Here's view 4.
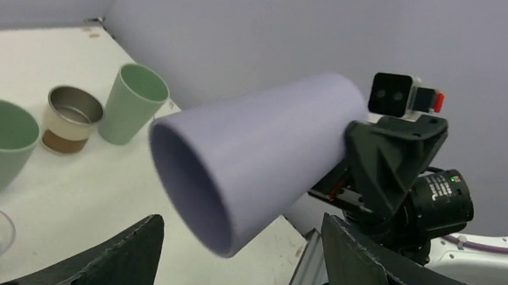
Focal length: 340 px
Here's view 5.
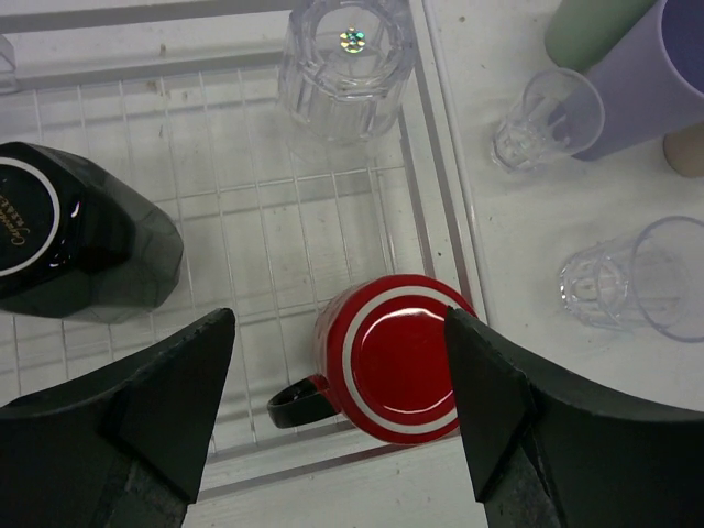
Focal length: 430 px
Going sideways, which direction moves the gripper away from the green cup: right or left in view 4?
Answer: Right.
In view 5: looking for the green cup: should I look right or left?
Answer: Right.
